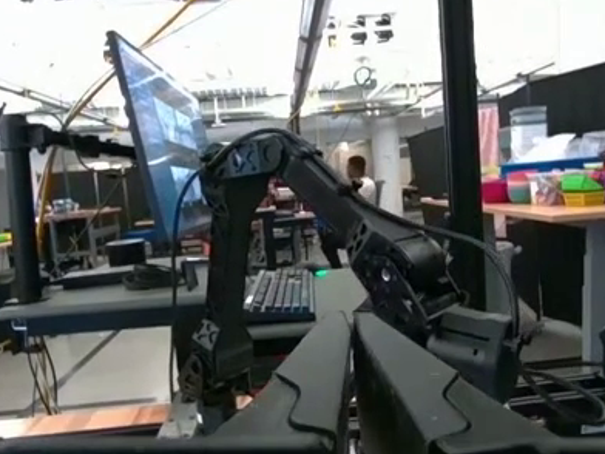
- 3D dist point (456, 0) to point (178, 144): 78.2 cm.
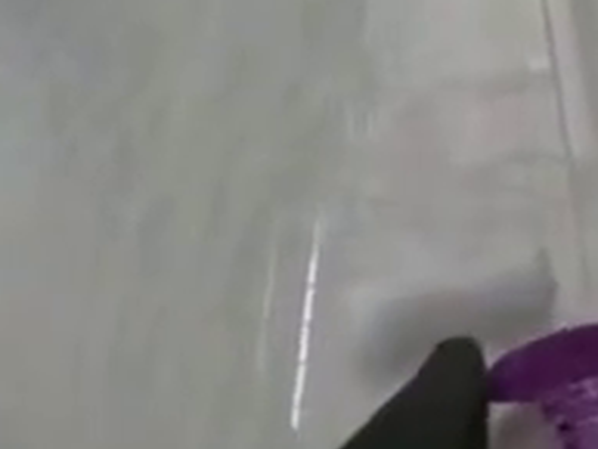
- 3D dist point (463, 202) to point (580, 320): 2.3 cm.
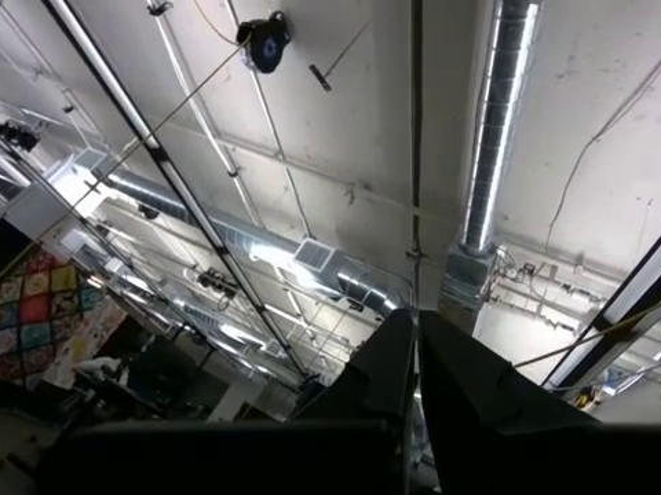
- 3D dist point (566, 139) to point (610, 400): 254.2 cm.
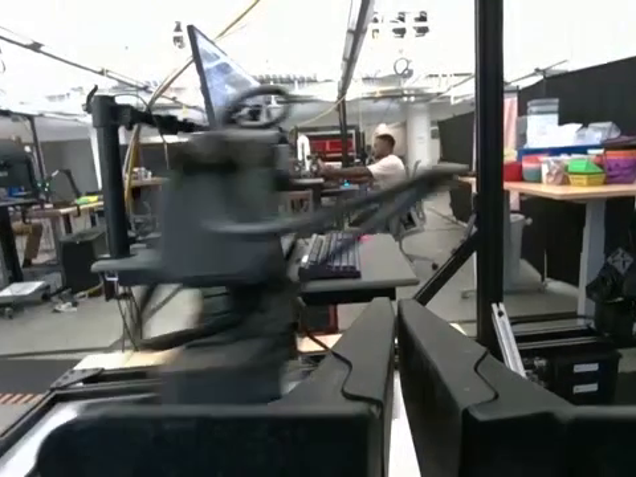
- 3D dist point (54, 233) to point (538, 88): 471.4 cm.
